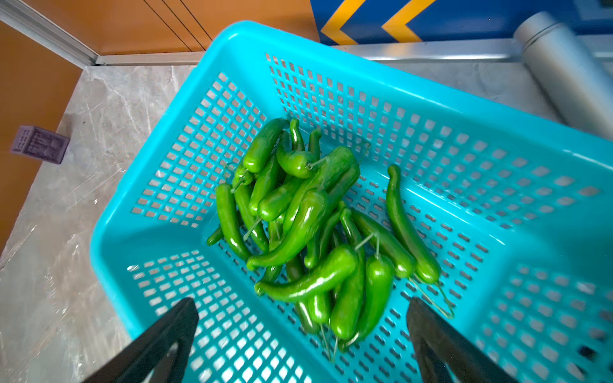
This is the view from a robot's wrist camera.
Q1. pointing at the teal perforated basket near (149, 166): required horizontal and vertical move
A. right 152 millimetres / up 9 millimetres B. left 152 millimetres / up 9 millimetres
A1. B

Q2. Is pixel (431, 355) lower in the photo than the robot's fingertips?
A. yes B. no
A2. A

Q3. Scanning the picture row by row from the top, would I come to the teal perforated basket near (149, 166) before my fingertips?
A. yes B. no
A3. A

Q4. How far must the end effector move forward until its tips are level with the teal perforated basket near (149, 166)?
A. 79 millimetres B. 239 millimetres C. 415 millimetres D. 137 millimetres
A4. D

